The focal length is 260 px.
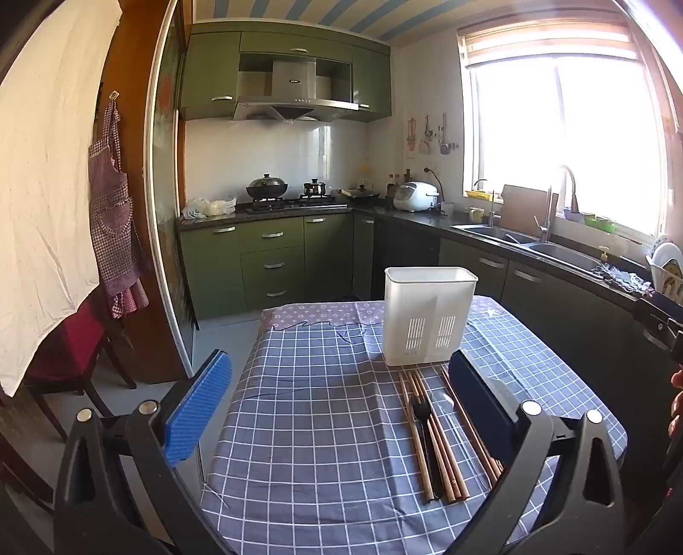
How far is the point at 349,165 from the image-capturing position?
2401 mm

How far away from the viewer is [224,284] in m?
1.735

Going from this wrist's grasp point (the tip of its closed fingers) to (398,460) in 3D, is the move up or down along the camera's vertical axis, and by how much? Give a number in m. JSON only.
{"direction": "down", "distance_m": 0.182}

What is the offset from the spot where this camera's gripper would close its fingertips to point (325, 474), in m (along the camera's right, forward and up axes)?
(-0.015, 0.110, -0.187)

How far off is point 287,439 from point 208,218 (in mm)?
1718

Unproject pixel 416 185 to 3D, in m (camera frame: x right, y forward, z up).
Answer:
(0.543, 1.704, 0.657)

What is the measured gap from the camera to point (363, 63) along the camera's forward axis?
169.5 cm

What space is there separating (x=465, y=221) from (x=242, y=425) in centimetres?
156.7

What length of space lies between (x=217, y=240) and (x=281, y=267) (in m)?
0.502

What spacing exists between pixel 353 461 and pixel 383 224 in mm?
1530

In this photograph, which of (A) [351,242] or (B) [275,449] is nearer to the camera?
(B) [275,449]

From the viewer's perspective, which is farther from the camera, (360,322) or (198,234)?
(198,234)

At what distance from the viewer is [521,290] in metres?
0.854

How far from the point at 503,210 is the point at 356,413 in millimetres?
1516

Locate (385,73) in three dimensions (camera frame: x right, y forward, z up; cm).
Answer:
(42.0, 181.3, 186.4)

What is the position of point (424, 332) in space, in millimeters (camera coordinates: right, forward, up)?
(136, 399, -84)

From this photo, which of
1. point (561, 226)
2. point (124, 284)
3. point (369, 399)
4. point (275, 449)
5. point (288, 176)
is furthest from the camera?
point (288, 176)

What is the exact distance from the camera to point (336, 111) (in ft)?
5.941

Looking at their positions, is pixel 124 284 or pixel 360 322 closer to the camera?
pixel 360 322

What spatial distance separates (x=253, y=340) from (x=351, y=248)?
3.344 ft

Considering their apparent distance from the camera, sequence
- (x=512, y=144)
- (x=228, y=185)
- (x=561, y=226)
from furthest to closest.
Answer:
(x=228, y=185) → (x=512, y=144) → (x=561, y=226)

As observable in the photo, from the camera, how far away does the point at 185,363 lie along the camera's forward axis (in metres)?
1.184

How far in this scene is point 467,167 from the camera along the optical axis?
62.37 inches

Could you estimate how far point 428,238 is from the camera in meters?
1.312

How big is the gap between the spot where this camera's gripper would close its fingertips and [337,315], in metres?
0.466

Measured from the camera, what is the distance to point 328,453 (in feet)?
0.882

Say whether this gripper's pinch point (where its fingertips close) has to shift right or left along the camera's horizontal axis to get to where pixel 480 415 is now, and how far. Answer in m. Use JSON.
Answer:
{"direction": "right", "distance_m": 0.049}
